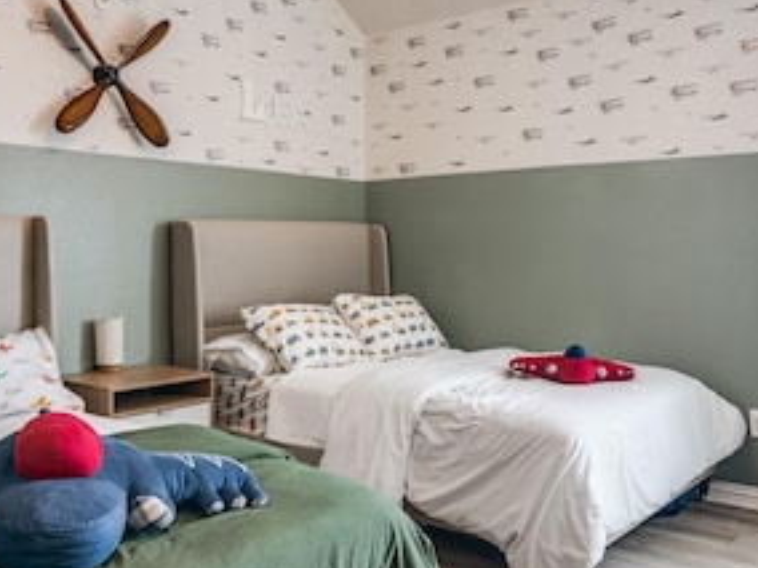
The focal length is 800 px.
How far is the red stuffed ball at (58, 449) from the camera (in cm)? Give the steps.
Opposite edges: (12, 446), (105, 446)
Actual size ≈ 18.1 cm
Size in pixels = 105 - 12 = 93 px
Depth = focal length · actual size / size in pixels = 800 · 18.1 / 93 = 155.7 cm
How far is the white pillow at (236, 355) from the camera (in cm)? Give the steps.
Opposite edges: (203, 361), (277, 361)
Actual size ≈ 32.9 cm
Size in pixels = 277 - 203 = 74 px
Depth = focal length · actual size / size in pixels = 800 · 32.9 / 74 = 355.7 cm
